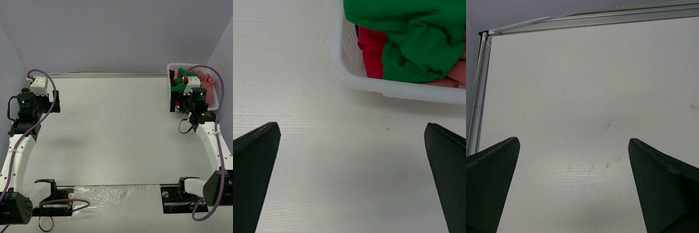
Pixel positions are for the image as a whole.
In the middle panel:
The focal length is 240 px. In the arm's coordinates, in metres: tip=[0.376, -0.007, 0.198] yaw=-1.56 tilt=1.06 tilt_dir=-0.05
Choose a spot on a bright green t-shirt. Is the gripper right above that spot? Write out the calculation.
Bright green t-shirt: pixel (421, 2)
Spot straight below the gripper: (339, 135)
Gap right in the picture ~ 0.073 m
Gap up in the picture ~ 0.123 m
Picture right, in the arm's axes = (cos(yaw), sin(yaw)) = (cos(-1.56), sin(-1.56)) = (0.011, -1.000)
Picture up, in the arm's axes = (-sin(yaw), cos(yaw)) = (1.000, 0.011)
Move = gap right * picture right + gap up * picture up = 0.073 * (0.011, -1.000) + 0.123 * (1.000, 0.011) = (0.124, -0.072) m
Target = tip + move = (0.376, -0.007) + (0.124, -0.072) = (0.500, -0.079) m
Distance to move = sqrt(0.124**2 + (-0.072)**2) = 0.143 m
Lined up (within 0.02 m)? 0.143 >= 0.02, so no
